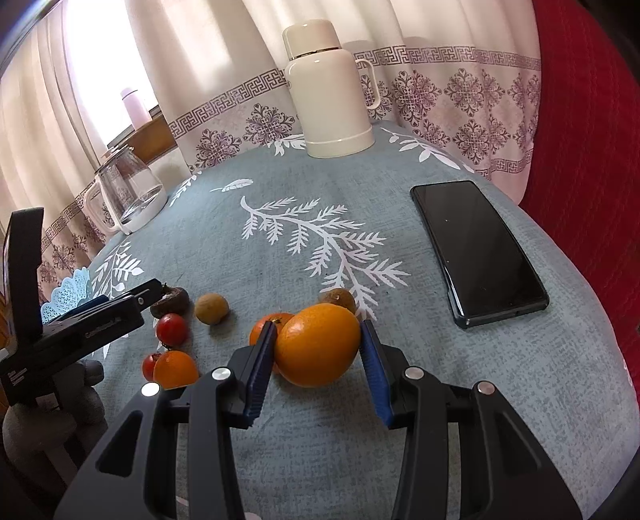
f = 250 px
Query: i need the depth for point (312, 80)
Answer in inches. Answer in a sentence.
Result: That's 11.8 inches.
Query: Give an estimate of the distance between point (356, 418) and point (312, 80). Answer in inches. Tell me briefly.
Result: Roughly 16.1 inches in a straight line.
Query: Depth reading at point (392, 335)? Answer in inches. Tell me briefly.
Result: Around 5.6 inches.
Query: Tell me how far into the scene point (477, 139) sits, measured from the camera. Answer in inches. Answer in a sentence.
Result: It's roughly 22.0 inches from the lens.
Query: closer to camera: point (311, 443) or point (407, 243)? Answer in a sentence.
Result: The closer one is point (311, 443).
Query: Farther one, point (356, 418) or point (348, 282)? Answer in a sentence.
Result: The more distant is point (348, 282).
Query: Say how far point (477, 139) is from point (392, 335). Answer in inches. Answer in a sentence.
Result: It comes to 28.9 inches.
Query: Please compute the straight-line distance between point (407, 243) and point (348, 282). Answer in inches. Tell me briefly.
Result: About 2.4 inches apart.
